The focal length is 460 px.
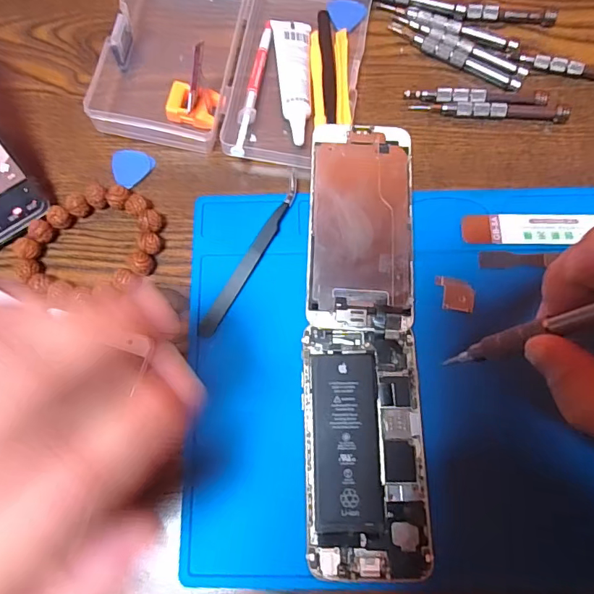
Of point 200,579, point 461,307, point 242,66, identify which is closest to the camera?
point 200,579

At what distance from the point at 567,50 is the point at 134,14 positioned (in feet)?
1.055

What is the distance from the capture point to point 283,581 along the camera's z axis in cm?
25.0

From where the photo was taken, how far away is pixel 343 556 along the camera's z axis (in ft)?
0.823

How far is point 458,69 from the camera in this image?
327mm

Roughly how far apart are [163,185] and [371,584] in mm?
268

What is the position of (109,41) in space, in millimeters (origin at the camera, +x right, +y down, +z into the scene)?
(-128, -175, 300)

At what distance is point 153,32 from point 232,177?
0.136 m

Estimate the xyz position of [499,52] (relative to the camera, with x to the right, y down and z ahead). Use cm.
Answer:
(14.4, -17.5, 32.6)

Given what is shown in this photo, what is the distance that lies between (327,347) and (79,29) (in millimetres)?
308

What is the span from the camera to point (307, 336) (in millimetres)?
276

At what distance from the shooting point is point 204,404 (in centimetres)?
27.1

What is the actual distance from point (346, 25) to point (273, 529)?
340mm

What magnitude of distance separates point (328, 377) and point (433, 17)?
0.880 feet

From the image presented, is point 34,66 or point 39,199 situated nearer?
point 39,199

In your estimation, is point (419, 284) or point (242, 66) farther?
point (242, 66)

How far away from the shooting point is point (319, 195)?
0.288 m

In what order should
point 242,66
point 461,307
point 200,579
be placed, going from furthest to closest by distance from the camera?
point 242,66, point 461,307, point 200,579

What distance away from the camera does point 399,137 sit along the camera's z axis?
299mm

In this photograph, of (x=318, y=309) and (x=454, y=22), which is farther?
(x=454, y=22)

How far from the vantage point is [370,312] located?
0.273m

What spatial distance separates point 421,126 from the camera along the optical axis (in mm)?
318

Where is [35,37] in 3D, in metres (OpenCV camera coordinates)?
(-0.203, -0.202, 0.338)
